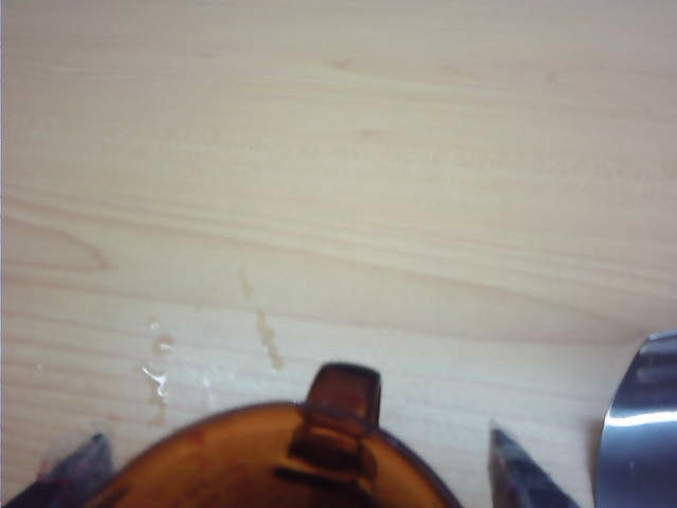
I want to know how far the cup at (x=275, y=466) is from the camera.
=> Looks like 8.0 centimetres.
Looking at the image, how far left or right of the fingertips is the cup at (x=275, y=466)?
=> That's 0.2 centimetres left.
